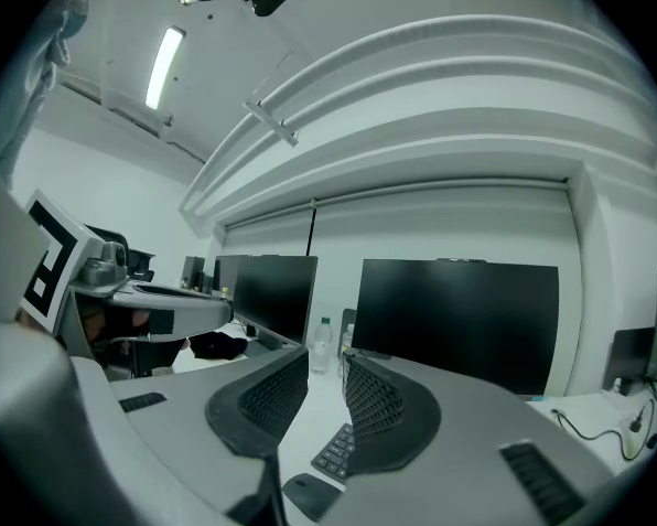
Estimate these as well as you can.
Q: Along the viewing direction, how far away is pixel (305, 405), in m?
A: Its depth is about 0.364 m.
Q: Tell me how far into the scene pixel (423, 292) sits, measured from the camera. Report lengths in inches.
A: Approximately 14.9 in.
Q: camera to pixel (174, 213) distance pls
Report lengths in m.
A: That's 2.123 m.
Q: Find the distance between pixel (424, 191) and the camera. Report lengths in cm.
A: The depth is 86.6 cm.
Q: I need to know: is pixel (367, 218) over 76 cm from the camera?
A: yes
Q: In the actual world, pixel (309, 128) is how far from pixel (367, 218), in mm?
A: Roughly 888 mm in a straight line.
